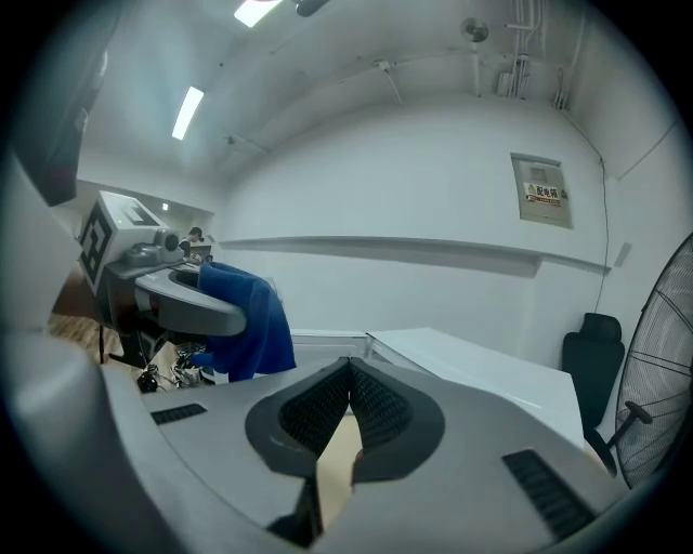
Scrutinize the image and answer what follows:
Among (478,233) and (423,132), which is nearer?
(478,233)

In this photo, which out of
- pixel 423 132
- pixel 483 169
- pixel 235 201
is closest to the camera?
pixel 483 169

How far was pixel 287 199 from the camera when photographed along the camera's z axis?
1.819 metres

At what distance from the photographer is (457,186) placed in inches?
37.10

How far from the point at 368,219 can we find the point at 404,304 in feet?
2.420

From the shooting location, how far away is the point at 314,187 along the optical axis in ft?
5.267

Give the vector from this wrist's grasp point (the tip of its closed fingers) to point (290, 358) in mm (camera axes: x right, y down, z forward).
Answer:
(-55, 36, 53)

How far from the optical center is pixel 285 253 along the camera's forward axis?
6.412ft

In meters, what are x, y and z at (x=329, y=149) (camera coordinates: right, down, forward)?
(-0.213, -1.403, 1.544)

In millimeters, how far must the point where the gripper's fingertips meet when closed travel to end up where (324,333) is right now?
264

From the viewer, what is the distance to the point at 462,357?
298 millimetres

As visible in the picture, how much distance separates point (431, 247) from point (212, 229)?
425.8 cm

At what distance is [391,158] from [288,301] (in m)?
1.842

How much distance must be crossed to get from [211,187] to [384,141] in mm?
3688

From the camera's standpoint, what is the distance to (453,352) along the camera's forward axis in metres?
0.329

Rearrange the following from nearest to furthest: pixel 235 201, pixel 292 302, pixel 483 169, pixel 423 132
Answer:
pixel 483 169, pixel 423 132, pixel 292 302, pixel 235 201

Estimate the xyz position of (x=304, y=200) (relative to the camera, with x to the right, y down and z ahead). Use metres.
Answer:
(-0.483, -0.829, 1.667)

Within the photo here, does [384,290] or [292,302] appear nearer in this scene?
[384,290]

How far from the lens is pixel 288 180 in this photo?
1.847 meters

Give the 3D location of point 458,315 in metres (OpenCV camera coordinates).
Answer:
(0.781, 0.280, 1.025)

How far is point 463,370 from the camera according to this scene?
0.240 meters

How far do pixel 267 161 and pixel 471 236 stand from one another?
9.607 feet

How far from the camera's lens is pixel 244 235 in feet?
7.608

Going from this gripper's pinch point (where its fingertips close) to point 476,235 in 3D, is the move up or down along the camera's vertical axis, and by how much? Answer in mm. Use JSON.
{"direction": "up", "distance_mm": 316}

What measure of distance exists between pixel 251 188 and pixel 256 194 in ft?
0.851

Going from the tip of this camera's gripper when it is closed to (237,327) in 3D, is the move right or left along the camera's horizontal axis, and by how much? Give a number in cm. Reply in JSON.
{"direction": "left", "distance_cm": 8.7}
